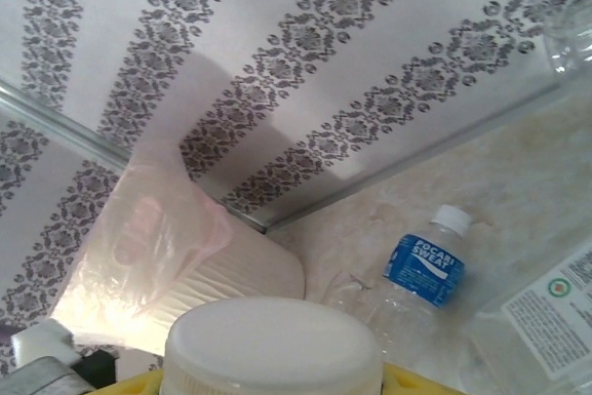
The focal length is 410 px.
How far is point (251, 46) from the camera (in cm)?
48.5
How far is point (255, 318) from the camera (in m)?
0.080
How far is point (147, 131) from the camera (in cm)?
70.2
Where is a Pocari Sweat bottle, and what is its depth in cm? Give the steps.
Pixel: (424, 270)
Opposite edges: (386, 268), (450, 297)
Size in pixels = √((450 - 386)² + (297 - 268)²) = 70 px
Physical size ≈ 6.1 cm
Distance = focal length · physical size / size in pixels = 410 · 6.1 / 70 = 35.7 cm
